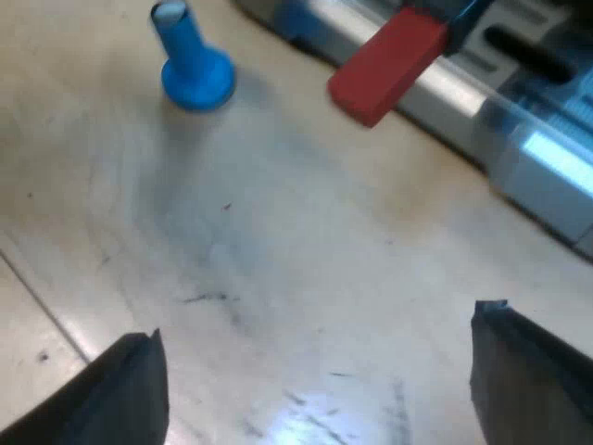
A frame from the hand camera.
Question: Tell me the distance from the viewpoint to the surface at (390, 158).
Answer: 37.4 cm

Question: Compute the norm of the vector from the surface at (447, 72) to the surface at (258, 375).
Answer: 20.5 cm

Question: Quick one: depth of the surface at (302, 373)?
Answer: 32.1 cm

Question: Find the real distance, not the image one, between the surface at (22, 304) and the surface at (302, 373).
Answer: 18.1 cm

Question: what is distance of the surface at (6, 160) to the camera
Answer: 40.0 cm

Question: Of the two, the surface at (70, 158) and the surface at (447, 72), which one is farther back?
Answer: the surface at (70, 158)

Question: What is the depth value of the surface at (258, 375)?
Answer: 32.3 cm

Question: How far is the surface at (22, 304) from me, looking through this camera?
Answer: 35.5 cm

